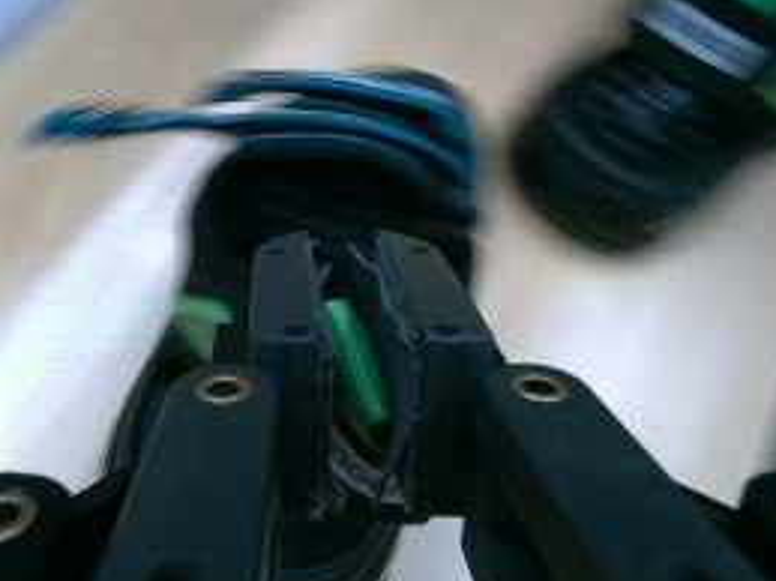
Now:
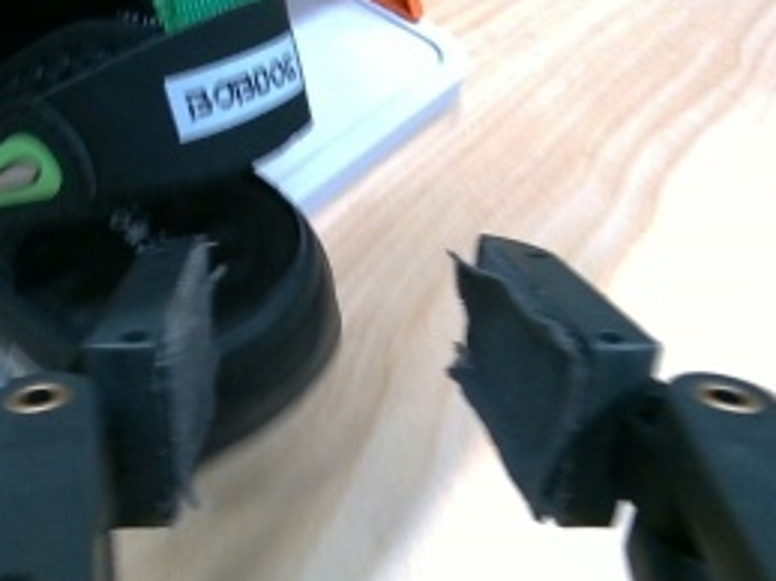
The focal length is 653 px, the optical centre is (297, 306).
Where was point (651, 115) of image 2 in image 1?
out of view
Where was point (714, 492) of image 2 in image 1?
on the gripper
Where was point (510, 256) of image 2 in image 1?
on the gripper
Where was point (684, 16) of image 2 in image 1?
out of view
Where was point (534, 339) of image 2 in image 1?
on the gripper
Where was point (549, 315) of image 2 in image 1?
on the gripper
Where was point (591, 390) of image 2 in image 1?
on the gripper
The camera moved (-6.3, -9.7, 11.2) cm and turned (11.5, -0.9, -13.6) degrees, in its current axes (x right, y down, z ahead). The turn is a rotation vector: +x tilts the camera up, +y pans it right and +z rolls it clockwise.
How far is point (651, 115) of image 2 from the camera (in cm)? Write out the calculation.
In image 1: out of view, so can't triangulate
Estimated depth ≈ 26.2 cm
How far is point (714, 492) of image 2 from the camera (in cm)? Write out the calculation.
In image 1: it moves with the camera, so can't triangulate
Estimated depth ≈ 6.0 cm
